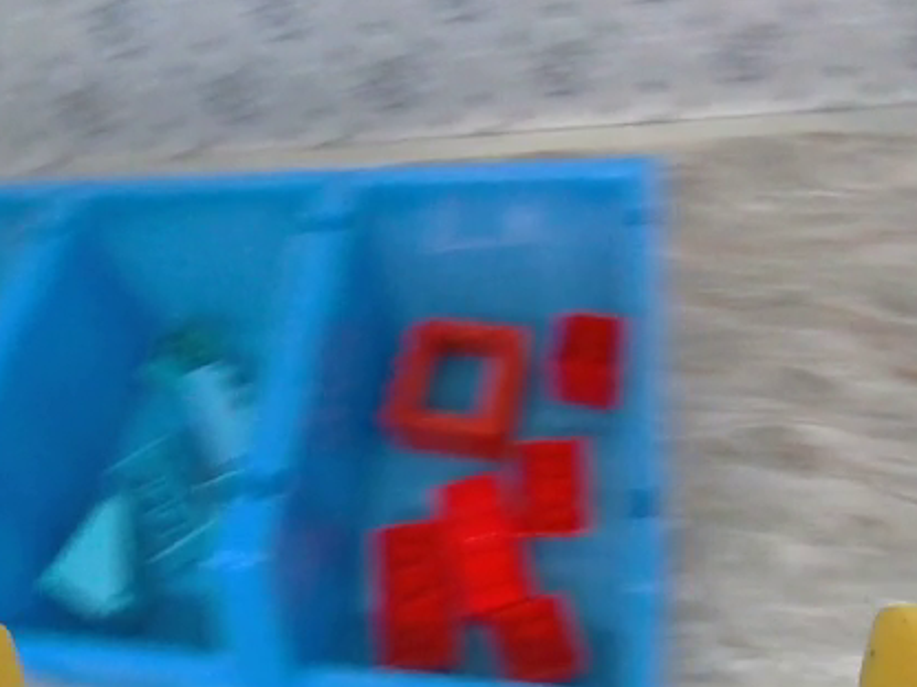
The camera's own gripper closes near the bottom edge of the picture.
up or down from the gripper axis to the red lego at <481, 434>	down
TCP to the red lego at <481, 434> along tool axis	29 cm
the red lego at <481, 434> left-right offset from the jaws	right by 2 cm
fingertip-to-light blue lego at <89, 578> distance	36 cm
